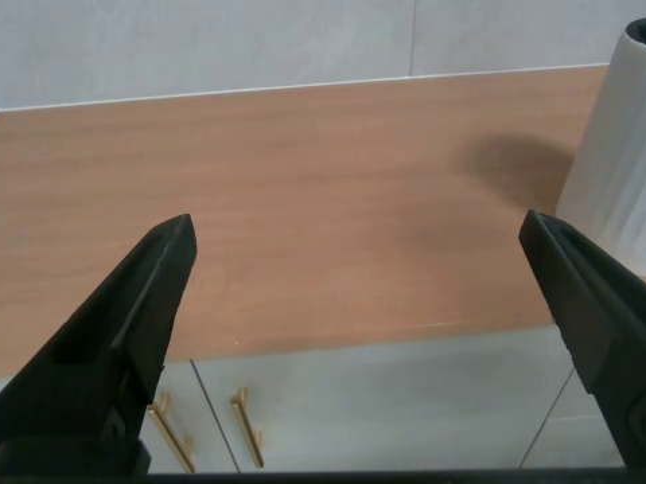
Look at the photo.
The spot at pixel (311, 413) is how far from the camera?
467 mm
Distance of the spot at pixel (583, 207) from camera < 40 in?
Yes
